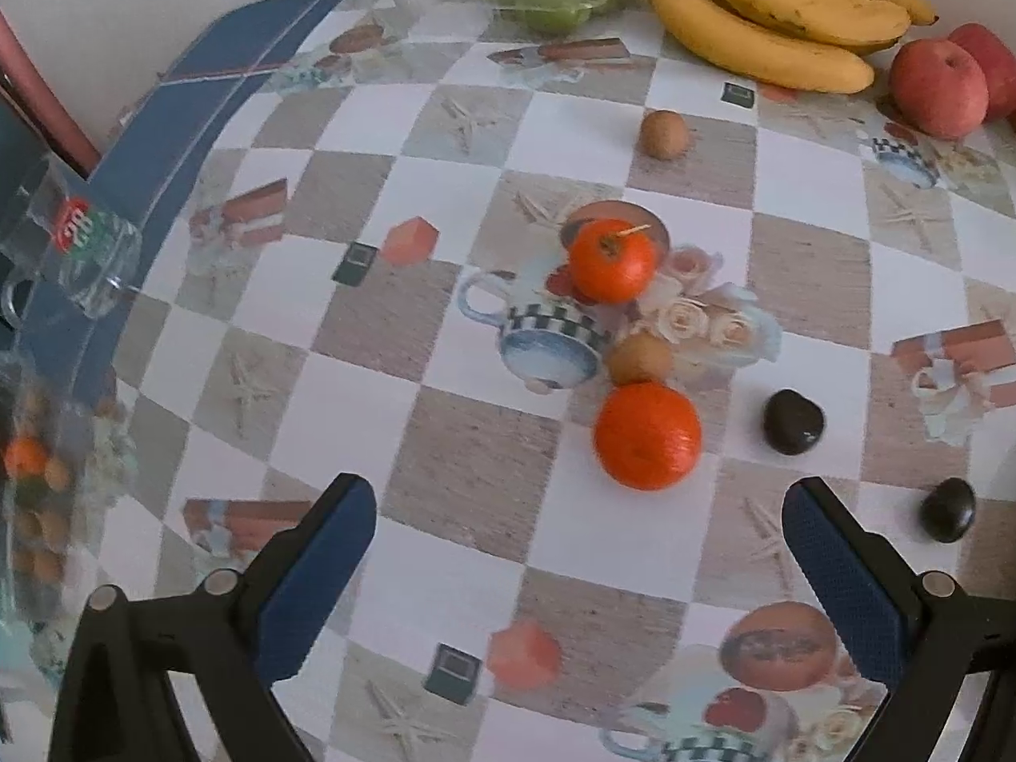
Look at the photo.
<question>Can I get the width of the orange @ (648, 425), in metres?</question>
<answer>0.039 metres</answer>
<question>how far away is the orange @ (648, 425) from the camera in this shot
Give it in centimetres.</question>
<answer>16.7 centimetres</answer>
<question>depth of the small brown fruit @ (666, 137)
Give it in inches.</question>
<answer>9.2 inches</answer>
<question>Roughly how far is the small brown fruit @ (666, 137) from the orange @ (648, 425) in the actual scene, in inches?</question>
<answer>5.9 inches</answer>
